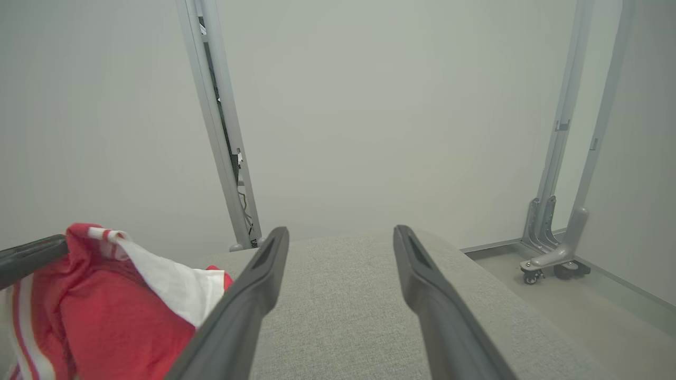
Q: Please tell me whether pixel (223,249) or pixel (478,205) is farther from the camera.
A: pixel (478,205)
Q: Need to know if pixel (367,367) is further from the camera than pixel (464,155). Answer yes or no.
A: No
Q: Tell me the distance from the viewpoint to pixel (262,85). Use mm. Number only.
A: 612
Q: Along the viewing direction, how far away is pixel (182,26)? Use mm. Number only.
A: 538
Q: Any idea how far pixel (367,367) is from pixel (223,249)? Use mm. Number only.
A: 582
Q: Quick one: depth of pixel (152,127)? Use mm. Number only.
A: 579
